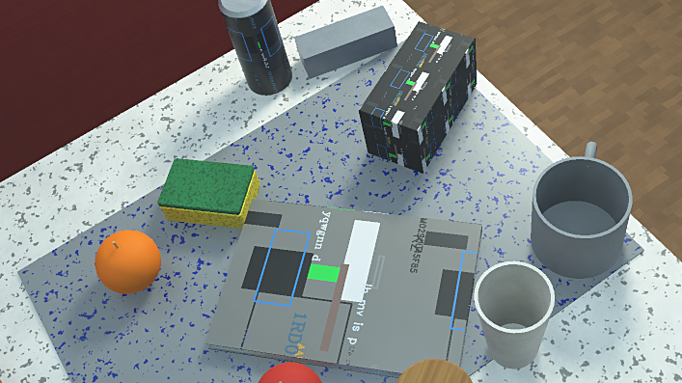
For this image, is point 399,371 less than 10 in away from the camera? Reply YES or NO.
NO
Give the depth of point 194,368 relative to the camera.
32.8 in
Where along the depth axis is the mug at pixel 580,210, counting from the camera?
33.6 in
